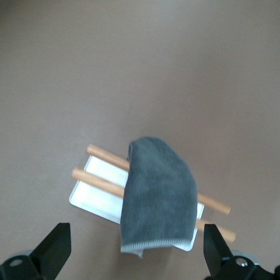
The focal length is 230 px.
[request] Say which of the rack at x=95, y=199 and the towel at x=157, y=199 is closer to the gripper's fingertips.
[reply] towel
